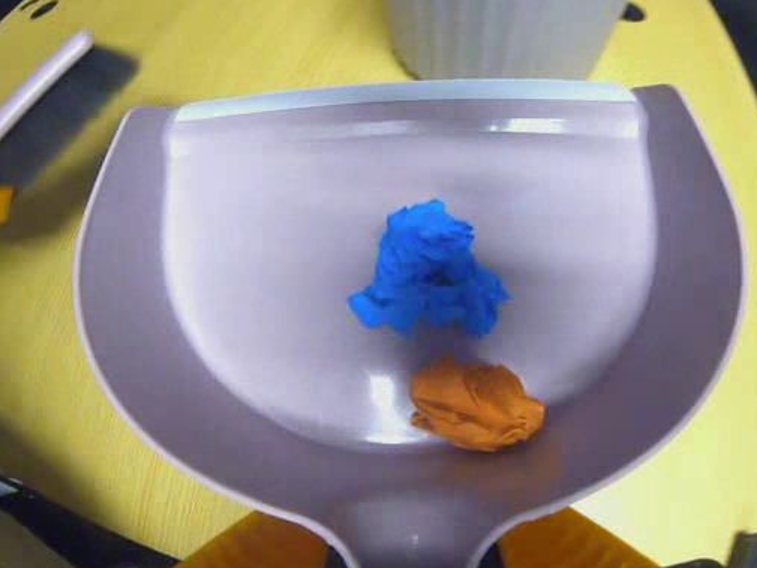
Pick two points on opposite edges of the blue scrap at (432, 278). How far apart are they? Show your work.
Real size: about 4.6 cm
Endpoints: (378, 251), (496, 310)
Size in pixels = sqrt((496 - 378)^2 + (310 - 251)^2) = 132 px
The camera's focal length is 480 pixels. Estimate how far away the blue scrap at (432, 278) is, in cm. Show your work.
Distance = focal length * real size / size in pixels = 480 * 4.6 / 132 = 16.7 cm
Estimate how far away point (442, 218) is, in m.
0.163
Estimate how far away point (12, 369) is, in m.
0.229
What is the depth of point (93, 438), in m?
0.217
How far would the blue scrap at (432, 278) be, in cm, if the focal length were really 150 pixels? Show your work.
Distance = focal length * real size / size in pixels = 150 * 4.6 / 132 = 5.2 cm
